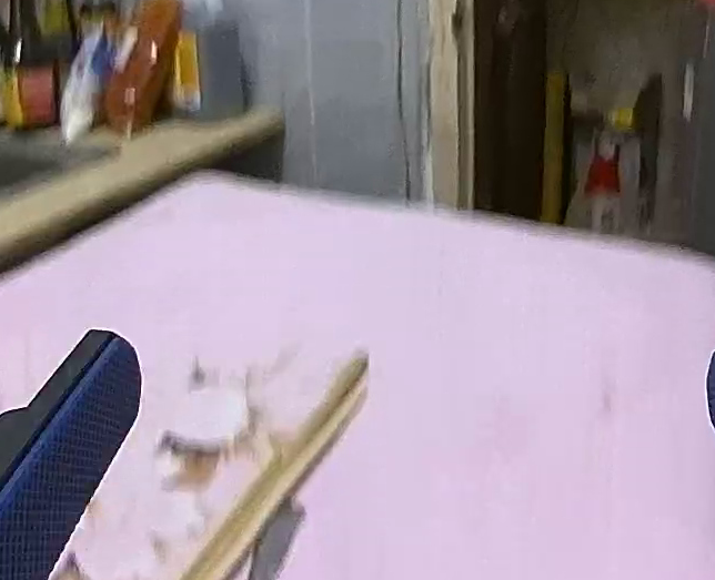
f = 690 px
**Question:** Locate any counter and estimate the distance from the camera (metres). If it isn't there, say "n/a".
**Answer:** x=157, y=155, 0.765 metres

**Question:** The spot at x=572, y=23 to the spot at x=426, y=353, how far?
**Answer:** 1.820 metres

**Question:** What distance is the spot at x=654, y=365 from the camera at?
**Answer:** 0.344 metres

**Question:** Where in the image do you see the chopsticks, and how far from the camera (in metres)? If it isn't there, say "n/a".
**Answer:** x=245, y=521, 0.269 metres

